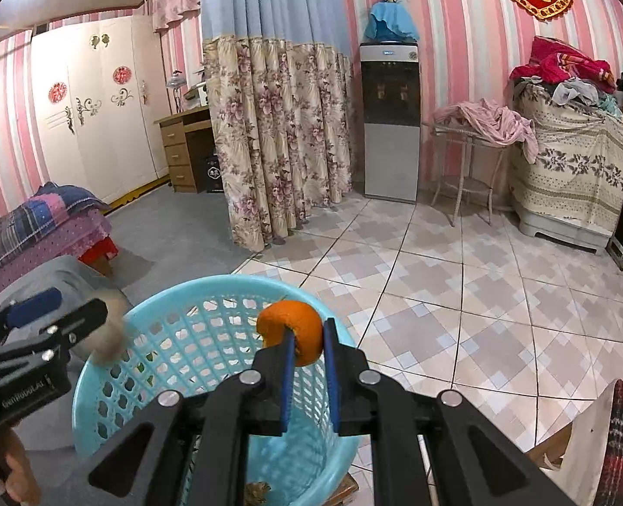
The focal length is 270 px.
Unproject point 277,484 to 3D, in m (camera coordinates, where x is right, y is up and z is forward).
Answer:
(-0.043, -0.308, 0.252)

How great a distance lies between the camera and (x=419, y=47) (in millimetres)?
1275

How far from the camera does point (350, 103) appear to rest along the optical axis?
61.64 inches

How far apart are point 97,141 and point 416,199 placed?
2861 millimetres

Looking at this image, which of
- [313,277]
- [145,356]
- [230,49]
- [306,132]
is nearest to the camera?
[145,356]

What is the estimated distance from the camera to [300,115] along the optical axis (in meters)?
1.175

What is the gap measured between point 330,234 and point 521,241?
1094 millimetres

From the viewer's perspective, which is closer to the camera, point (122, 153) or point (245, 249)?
point (245, 249)

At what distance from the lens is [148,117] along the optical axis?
2.255 meters

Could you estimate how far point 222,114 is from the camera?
844 millimetres

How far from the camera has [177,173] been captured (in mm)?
2168

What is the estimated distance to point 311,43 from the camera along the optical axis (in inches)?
39.71

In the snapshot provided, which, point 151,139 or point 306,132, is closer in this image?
point 306,132

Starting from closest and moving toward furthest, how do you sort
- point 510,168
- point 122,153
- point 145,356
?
point 145,356 < point 510,168 < point 122,153

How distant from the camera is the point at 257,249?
116.9cm

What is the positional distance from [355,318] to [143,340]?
28.42 inches

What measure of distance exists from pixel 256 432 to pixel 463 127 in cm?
139.5

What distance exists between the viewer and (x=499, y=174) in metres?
1.413

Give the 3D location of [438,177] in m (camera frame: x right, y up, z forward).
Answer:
(0.881, 0.520, 1.652)

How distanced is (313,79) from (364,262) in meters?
0.913

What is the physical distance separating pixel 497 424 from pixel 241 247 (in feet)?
4.211

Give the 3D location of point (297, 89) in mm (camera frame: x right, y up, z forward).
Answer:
(-65, 779, 1099)

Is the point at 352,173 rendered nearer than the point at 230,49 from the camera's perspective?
No
